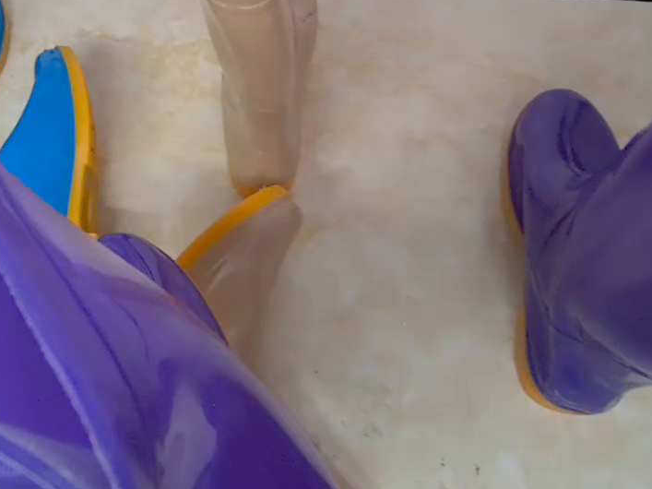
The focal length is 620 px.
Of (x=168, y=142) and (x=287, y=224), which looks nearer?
(x=287, y=224)

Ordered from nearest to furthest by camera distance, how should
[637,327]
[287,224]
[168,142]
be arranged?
[637,327], [287,224], [168,142]

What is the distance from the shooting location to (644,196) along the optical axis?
0.37 m

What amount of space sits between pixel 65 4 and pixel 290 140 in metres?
0.33

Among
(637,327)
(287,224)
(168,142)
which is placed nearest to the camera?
(637,327)

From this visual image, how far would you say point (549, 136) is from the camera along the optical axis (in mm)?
551

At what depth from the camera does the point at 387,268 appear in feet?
1.78

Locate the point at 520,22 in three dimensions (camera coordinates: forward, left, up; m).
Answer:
(0.651, -0.174, 0.200)

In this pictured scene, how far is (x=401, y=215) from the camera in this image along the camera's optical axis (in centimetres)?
56.2

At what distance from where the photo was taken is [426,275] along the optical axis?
546mm

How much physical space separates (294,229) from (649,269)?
0.703 feet

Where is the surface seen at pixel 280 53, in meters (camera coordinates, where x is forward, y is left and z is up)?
(0.355, 0.027, 0.102)

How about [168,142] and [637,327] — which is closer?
[637,327]

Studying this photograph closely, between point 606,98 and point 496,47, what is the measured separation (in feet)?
0.32

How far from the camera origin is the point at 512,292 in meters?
0.55

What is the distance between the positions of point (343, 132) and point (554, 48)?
0.21 metres

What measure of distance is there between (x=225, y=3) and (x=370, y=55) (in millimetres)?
331

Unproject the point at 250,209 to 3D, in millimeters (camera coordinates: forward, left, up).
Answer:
(454, 57, 24)

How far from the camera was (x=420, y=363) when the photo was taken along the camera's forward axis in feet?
1.70

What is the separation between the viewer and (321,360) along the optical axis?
50.9cm

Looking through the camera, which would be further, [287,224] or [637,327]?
[287,224]

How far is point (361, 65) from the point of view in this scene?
61.4 centimetres
